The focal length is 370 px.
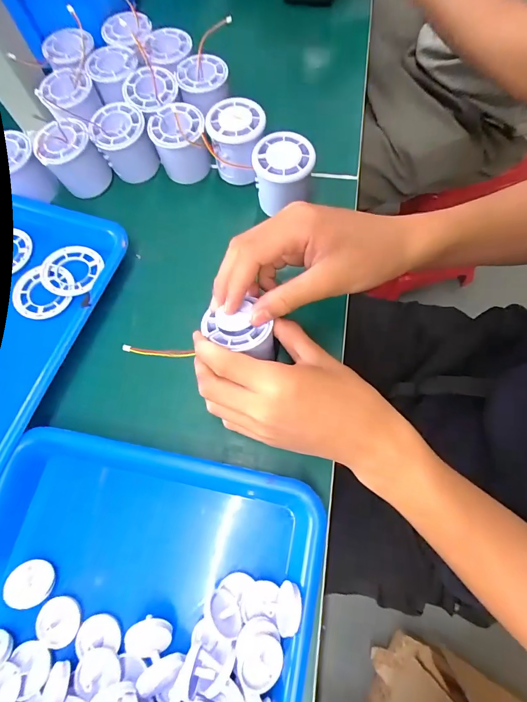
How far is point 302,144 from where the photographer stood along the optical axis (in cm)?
33.3

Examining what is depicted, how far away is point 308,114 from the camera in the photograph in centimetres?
49.5

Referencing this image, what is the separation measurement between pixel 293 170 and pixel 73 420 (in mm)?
298

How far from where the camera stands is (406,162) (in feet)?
2.077

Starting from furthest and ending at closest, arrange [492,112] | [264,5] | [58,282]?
[492,112] → [264,5] → [58,282]

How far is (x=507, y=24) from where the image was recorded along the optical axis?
0.418m

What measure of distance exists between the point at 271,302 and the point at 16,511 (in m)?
0.270

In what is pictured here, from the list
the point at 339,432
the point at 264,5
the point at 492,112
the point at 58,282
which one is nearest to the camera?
the point at 339,432

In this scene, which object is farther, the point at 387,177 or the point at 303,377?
the point at 387,177

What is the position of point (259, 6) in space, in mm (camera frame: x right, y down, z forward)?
(-5, -448, 476)

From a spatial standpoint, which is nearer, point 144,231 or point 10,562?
point 10,562

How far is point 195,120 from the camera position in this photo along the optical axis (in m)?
0.355

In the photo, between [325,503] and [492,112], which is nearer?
[325,503]

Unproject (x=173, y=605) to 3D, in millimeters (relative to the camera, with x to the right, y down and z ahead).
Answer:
(-67, 188, 271)

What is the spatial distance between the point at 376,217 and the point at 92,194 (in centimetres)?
30.2

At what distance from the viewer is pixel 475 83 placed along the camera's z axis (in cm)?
58.8

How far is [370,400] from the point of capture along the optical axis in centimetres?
25.2

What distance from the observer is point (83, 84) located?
14.85 inches

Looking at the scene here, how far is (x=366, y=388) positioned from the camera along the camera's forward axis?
261 millimetres

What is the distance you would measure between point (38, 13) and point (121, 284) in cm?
32.1

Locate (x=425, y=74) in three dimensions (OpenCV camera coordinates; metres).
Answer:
(0.297, -0.507, 0.670)

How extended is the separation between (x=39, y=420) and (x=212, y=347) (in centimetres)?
18.6

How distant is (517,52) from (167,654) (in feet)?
2.235
